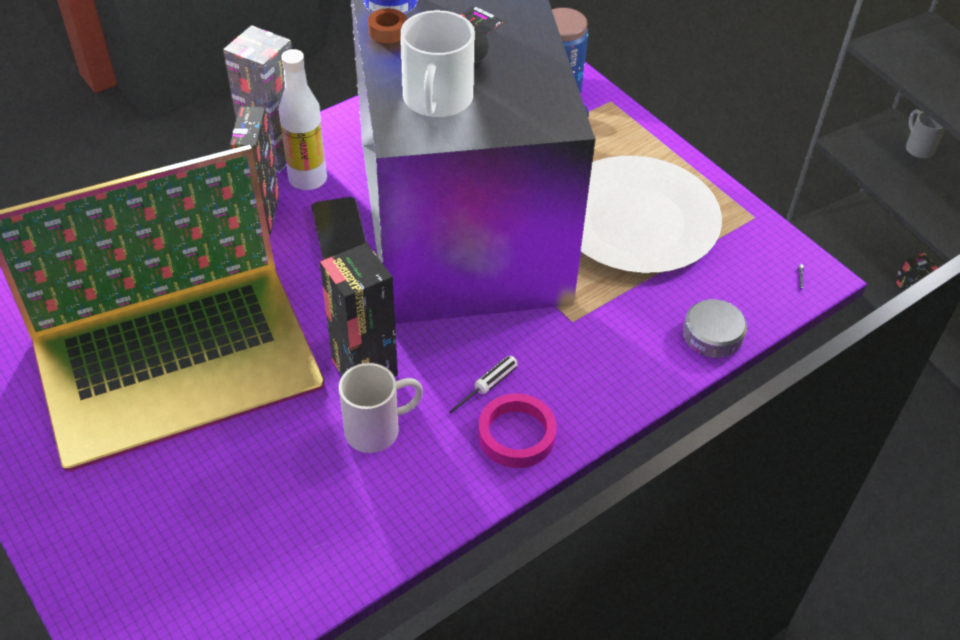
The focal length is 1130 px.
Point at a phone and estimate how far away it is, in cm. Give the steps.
Pixel: (338, 225)
Edge pixels: (317, 231), (360, 220)
Size in the image = √((360 - 317)² + (231 - 220)²) = 44 px
True size ≈ 6.8 cm
Depth = focal length · true size / size in the image = 1130 · 6.8 / 44 = 174.6 cm
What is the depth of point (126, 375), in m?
1.506
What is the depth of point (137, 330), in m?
1.555
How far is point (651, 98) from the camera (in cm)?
341.1
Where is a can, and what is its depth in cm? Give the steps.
Pixel: (714, 328)
Edge pixels: (685, 321), (744, 336)
Size in the image = √((744 - 685)² + (336 - 321)²) = 61 px
True size ≈ 8.2 cm
Depth = focal length · true size / size in the image = 1130 · 8.2 / 61 = 151.9 cm
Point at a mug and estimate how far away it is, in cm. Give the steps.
Pixel: (437, 73)
Edge pixels: (437, 11), (437, 116)
Size in the image = 116 - 11 = 105 px
True size ≈ 12.9 cm
Depth = focal length · true size / size in the image = 1130 · 12.9 / 105 = 138.8 cm
